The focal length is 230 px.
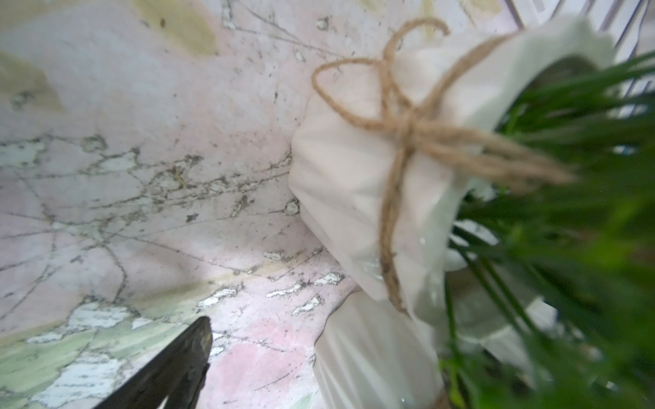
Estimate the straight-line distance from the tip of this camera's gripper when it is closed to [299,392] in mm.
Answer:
95

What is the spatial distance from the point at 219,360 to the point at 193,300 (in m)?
0.040

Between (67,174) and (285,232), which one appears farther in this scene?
(285,232)

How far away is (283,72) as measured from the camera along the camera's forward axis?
3.86 inches

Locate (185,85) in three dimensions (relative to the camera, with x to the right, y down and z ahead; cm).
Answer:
(-5.1, -4.0, 8.6)

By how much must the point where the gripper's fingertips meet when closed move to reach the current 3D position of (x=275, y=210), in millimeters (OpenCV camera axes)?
(-24, -45, 18)

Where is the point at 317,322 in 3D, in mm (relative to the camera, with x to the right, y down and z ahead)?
(-4, 73, 145)

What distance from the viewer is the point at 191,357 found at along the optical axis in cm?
8.0

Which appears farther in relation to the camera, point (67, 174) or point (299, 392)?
point (299, 392)

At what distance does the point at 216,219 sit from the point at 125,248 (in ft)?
0.113

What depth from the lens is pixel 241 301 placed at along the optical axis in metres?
0.119

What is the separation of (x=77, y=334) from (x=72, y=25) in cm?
10.6

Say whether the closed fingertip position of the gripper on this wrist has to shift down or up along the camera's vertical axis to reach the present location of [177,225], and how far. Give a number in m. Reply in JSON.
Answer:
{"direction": "up", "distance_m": 0.040}

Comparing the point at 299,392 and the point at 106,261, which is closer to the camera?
the point at 106,261

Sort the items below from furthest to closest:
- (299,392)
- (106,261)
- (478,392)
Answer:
1. (299,392)
2. (106,261)
3. (478,392)

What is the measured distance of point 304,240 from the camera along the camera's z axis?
125 mm

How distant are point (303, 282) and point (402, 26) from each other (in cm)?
13.6

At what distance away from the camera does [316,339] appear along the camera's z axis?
14.9 cm

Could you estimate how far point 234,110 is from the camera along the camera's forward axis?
9.4 cm

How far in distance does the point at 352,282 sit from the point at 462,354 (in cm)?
8.6

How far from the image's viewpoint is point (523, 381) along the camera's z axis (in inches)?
2.69

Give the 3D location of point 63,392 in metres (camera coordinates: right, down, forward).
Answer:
(-0.109, 0.076, 0.096)

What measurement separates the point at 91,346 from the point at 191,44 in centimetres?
12.2

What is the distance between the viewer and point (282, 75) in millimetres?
98

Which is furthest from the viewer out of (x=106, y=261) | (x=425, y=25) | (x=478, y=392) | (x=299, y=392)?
(x=299, y=392)

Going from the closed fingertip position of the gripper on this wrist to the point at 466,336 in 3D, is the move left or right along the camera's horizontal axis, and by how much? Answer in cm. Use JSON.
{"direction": "right", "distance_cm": 3.7}

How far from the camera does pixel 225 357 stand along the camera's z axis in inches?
4.90
